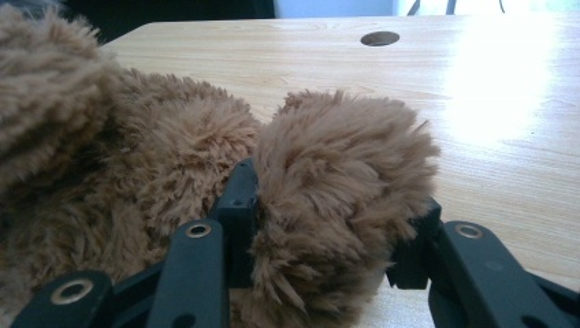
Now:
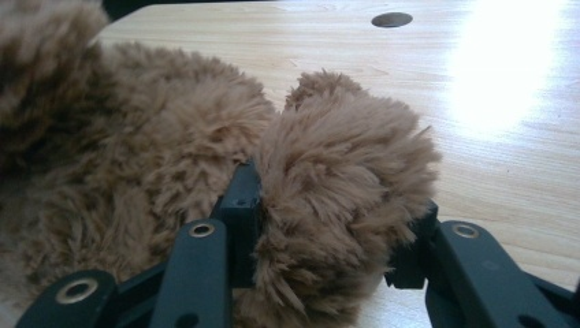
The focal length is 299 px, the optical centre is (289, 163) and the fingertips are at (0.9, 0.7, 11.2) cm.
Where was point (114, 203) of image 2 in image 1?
[113, 219]
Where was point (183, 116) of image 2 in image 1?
[173, 132]
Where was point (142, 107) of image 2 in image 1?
[138, 127]
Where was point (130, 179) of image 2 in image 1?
[127, 197]
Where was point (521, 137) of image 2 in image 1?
[497, 153]
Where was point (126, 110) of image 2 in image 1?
[123, 131]
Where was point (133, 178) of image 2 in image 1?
[129, 195]
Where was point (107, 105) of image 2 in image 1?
[107, 129]
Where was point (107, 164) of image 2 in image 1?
[106, 182]
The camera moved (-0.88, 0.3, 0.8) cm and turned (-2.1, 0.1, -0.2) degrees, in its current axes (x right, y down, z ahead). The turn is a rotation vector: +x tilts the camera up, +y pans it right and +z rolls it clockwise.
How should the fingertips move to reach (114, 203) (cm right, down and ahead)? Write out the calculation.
Same point in image 1: (113, 219)
Lens distortion: small
With the camera's turn undone = (113, 219) rotated by (2.1, -0.1, 0.2) degrees = (113, 207)
Shift in y = 207 - 203 = 4 px, too small to triangulate
Depth by eye ≈ 9.3 cm
Right of the camera = (x - centre x) · depth / focal length = (114 - 289) · 9.3 / 299 = -5.4 cm
Down from the camera = (y - centre y) · depth / focal length = (203 - 163) · 9.3 / 299 = 1.2 cm
Offset = (right, down, depth) - fingertips = (-5.4, 1.2, 9.3) - (0.9, 0.7, 11.2) = (-6.3, 0.5, -1.9) cm
Between the fingers? no
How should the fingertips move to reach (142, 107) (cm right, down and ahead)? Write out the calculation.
Same point in image 1: (138, 127)
Lens distortion: small, but the point shifts too little to triangulate reliably
Depth by eye ≈ 11.3 cm
Right of the camera = (x - centre x) · depth / focal length = (142 - 289) · 11.3 / 299 = -5.6 cm
Down from the camera = (y - centre y) · depth / focal length = (107 - 163) · 11.3 / 299 = -2.1 cm
Offset = (right, down, depth) - fingertips = (-5.6, -2.1, 11.3) - (0.9, 0.7, 11.2) = (-6.5, -2.8, 0.1) cm
Between the fingers? no
